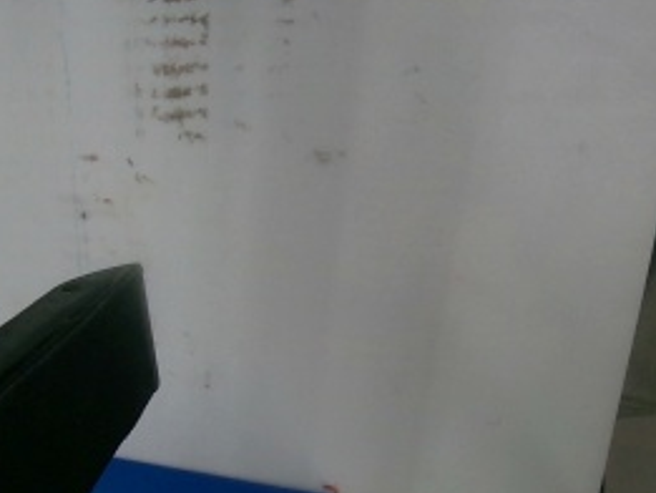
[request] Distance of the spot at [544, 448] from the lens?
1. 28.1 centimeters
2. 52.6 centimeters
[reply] 1. 28.1 centimeters
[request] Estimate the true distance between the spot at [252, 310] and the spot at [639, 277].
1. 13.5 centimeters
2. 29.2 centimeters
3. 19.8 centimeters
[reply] 3. 19.8 centimeters
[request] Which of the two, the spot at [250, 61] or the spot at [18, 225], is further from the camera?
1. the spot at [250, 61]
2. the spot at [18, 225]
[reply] 2. the spot at [18, 225]
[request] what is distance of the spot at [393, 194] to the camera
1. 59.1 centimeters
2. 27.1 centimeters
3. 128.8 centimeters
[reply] 2. 27.1 centimeters
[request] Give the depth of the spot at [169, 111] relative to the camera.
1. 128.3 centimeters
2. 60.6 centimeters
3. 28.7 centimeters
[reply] 3. 28.7 centimeters
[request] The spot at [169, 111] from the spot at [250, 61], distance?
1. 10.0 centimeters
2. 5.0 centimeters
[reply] 2. 5.0 centimeters
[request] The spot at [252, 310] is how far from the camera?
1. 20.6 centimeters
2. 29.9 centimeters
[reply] 2. 29.9 centimeters
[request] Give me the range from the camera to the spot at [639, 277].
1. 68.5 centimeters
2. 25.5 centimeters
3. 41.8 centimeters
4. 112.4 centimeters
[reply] 2. 25.5 centimeters
